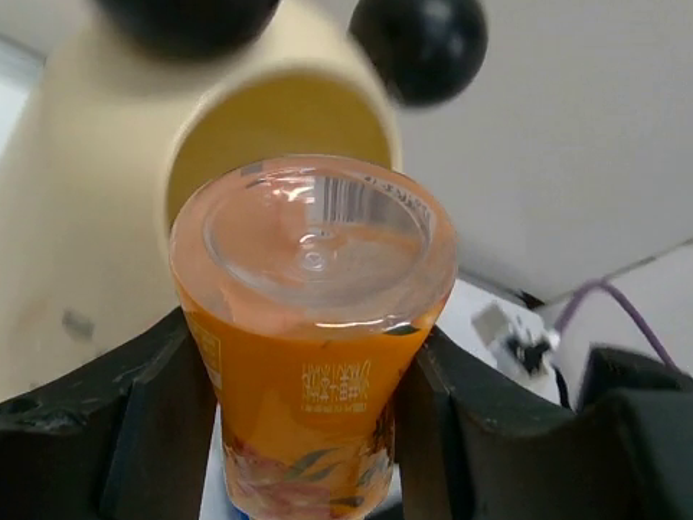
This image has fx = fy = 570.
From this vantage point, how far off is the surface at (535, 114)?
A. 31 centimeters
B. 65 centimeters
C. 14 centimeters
B

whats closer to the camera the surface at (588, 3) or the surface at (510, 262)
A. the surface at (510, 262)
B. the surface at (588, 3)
B

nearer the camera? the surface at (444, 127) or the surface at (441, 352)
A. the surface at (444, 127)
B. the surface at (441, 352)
B

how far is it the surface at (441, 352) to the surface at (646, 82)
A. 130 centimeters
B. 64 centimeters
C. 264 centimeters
B

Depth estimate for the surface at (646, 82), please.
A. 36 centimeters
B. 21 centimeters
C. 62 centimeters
C

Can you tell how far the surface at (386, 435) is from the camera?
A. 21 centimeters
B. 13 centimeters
B

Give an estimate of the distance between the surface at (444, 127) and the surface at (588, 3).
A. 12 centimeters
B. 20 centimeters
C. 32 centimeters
B

